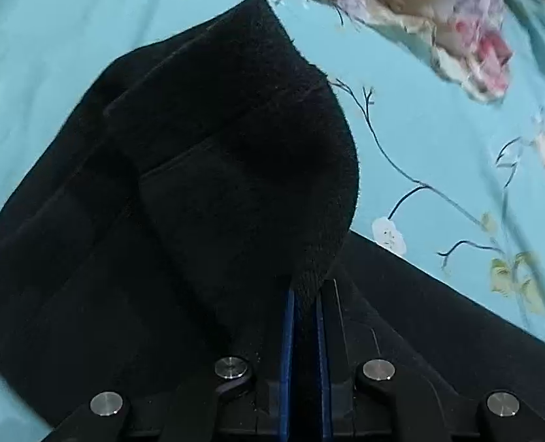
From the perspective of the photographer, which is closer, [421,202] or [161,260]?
[161,260]

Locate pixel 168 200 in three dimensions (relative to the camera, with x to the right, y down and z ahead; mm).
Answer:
(-37, -7, 139)

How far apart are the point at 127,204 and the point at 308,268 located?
8.0cm

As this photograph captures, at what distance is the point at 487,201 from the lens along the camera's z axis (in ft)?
0.968

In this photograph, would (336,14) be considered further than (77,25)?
Yes

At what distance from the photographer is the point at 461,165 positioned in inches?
11.74

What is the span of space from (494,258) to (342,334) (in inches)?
9.51

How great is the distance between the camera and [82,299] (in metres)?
0.143

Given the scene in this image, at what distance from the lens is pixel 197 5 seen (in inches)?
9.73

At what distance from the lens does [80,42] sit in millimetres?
201

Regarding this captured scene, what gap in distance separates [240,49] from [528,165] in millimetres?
365

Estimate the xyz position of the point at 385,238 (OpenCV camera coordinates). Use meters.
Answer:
(0.070, 0.012, 0.244)

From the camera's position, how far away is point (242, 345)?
8.7 centimetres

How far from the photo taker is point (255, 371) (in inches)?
3.10

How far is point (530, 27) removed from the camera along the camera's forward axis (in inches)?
15.61

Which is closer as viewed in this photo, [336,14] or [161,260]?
[161,260]

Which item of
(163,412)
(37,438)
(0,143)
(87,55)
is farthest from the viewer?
(87,55)

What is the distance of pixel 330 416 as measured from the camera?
68 mm

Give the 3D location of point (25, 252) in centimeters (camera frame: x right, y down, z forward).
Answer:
(-9.8, 1.4, 13.8)

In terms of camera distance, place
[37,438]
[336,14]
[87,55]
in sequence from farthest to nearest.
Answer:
[336,14] → [87,55] → [37,438]

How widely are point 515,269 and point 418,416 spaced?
28.1 cm

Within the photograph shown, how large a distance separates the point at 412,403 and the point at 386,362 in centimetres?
1.4
